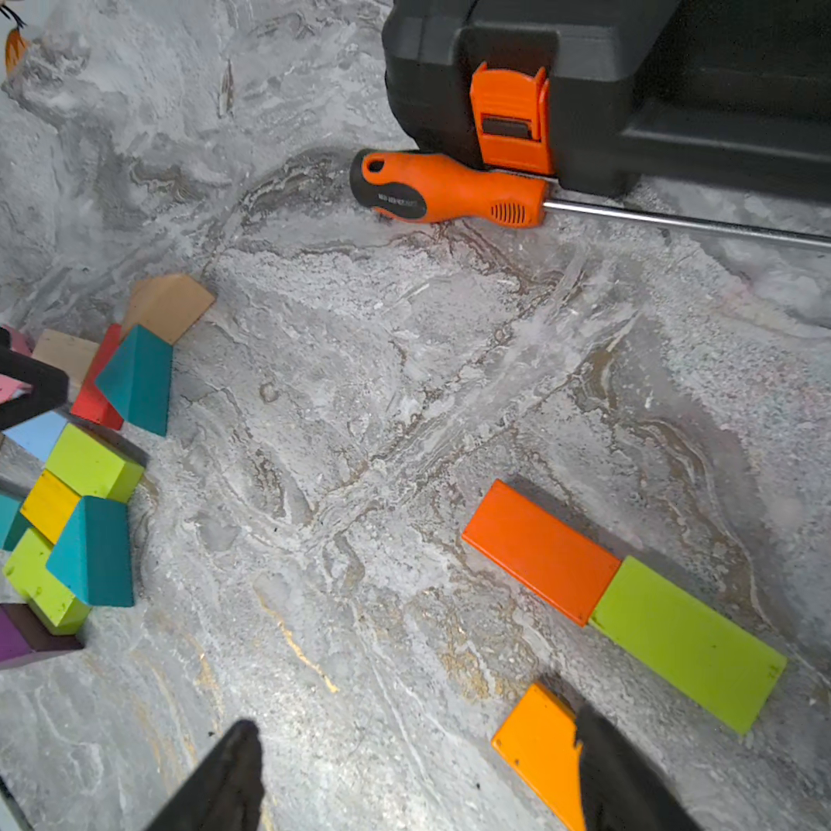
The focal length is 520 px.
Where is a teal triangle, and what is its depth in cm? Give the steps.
Pixel: (92, 550)
Endpoints: (90, 496), (90, 604)
Span in the image = 604 - 496 = 108 px
Real span: about 5.5 cm
Distance from the camera = focal length * real span / span in the image = 520 * 5.5 / 108 = 26.5 cm
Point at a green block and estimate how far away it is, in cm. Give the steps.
Pixel: (706, 656)
Endpoints: (665, 677), (710, 608)
Span in the image = sqrt((710 - 665)^2 + (677 - 608)^2) = 82 px
Real span: about 2.9 cm
Distance from the camera = focal length * real span / span in the image = 520 * 2.9 / 82 = 18.4 cm
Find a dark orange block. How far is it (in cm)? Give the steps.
Pixel: (562, 566)
Endpoints: (476, 511), (602, 594)
Span in the image = sqrt((602 - 476)^2 + (594 - 511)^2) = 151 px
Real span: about 5.9 cm
Distance from the camera = focal length * real span / span in the image = 520 * 5.9 / 151 = 20.3 cm
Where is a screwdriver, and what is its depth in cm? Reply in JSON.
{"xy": [417, 188], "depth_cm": 27.0}
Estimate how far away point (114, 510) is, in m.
0.30
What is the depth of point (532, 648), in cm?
21.9
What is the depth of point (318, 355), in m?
0.29
